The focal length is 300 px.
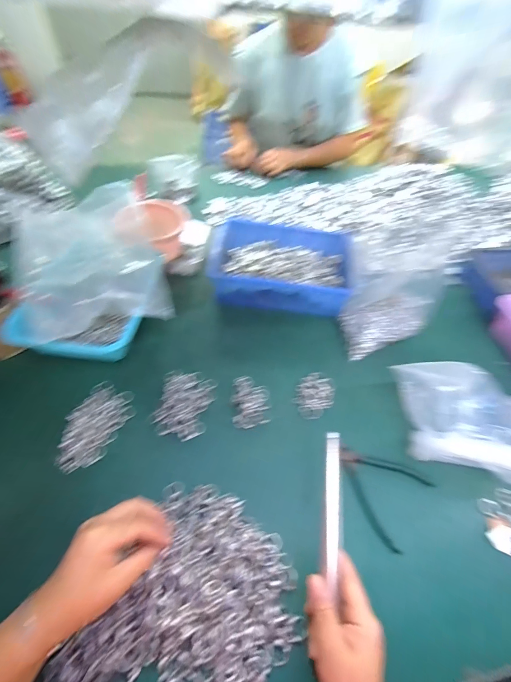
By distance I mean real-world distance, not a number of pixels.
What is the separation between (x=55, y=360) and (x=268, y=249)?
48.8cm

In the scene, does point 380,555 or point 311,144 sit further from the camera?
point 311,144

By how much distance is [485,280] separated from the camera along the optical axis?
0.709 m

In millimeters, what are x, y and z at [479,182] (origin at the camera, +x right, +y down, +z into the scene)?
(829, -585, 1094)

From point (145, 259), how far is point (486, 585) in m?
0.674

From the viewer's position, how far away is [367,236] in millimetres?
740

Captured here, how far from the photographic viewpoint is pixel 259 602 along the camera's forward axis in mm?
330

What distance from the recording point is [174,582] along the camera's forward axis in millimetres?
328

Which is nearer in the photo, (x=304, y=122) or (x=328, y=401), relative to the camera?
(x=328, y=401)

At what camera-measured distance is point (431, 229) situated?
77.8 cm

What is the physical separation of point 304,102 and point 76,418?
107.5cm

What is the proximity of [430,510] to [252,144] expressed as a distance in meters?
1.033

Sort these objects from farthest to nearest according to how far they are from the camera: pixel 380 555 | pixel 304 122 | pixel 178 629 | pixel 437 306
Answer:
pixel 304 122
pixel 437 306
pixel 380 555
pixel 178 629

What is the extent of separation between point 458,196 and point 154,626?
3.588 ft

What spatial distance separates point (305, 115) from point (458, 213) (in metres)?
0.553

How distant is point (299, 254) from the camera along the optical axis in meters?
0.658

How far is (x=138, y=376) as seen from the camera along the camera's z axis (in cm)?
51.4

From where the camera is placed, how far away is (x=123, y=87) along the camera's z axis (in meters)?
0.203

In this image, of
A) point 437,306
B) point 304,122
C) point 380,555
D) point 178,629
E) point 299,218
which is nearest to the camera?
point 178,629

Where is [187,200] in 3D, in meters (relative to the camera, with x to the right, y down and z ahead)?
(-0.187, -0.388, 0.816)

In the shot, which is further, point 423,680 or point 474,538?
point 474,538

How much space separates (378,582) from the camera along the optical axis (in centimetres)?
36.4

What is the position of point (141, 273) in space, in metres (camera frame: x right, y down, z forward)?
(-0.199, -0.118, 0.515)
